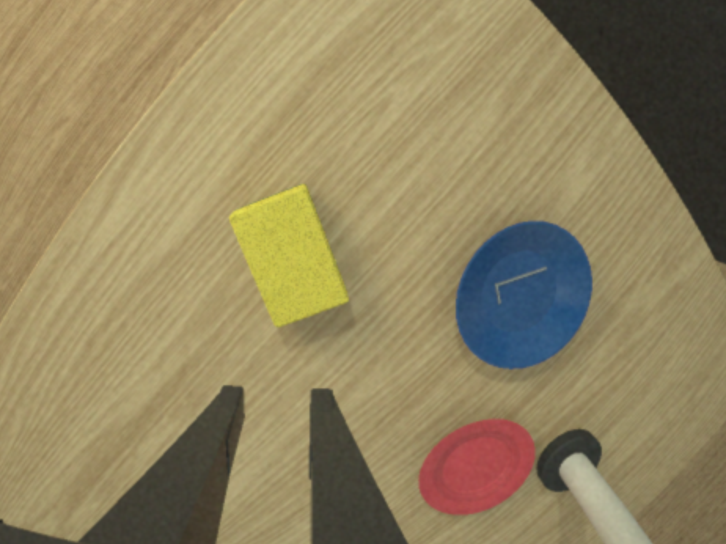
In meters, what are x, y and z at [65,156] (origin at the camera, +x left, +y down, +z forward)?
(0.875, -0.338, 1.223)

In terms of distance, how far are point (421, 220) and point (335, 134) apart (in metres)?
0.12

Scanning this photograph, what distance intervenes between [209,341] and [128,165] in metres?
0.19

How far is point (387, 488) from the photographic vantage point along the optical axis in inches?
21.67

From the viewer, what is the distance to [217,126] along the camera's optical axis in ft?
1.38

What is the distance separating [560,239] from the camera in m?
0.47

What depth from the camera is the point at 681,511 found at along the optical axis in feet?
6.54

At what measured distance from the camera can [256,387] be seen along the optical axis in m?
0.49

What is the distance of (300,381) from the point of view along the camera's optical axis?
497 mm

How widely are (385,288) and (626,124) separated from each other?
0.32 meters

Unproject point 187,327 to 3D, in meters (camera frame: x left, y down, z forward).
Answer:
(0.176, 0.058, 0.467)

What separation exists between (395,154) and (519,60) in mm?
161

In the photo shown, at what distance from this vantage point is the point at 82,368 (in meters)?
0.47

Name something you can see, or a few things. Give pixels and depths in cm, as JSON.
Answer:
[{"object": "sponge", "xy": [289, 255], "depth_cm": 42.7}, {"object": "plate", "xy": [476, 467], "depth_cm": 55.3}, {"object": "hex key", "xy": [513, 280], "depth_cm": 48.9}]

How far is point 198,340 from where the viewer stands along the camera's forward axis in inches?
18.60

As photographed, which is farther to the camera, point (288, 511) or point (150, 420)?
point (288, 511)
